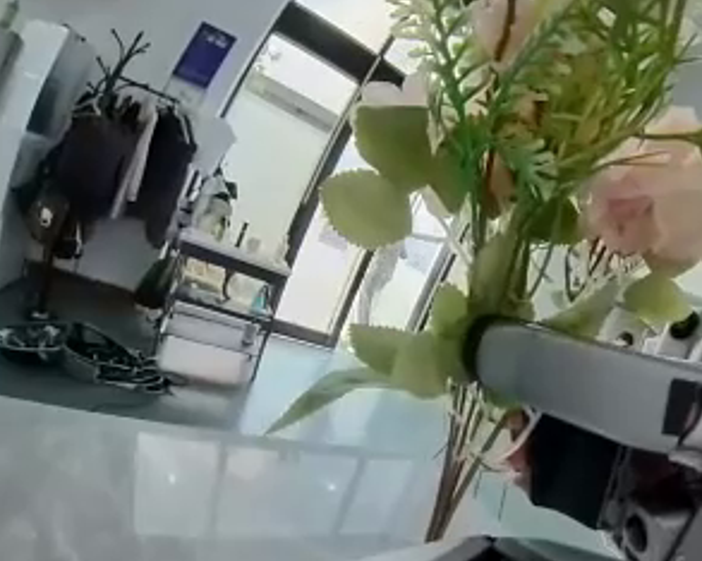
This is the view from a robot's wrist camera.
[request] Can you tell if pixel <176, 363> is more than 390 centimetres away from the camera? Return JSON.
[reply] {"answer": false}
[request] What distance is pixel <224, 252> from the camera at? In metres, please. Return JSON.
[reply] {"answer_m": 2.316}
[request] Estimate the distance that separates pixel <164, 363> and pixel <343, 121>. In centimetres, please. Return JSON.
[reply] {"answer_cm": 242.1}
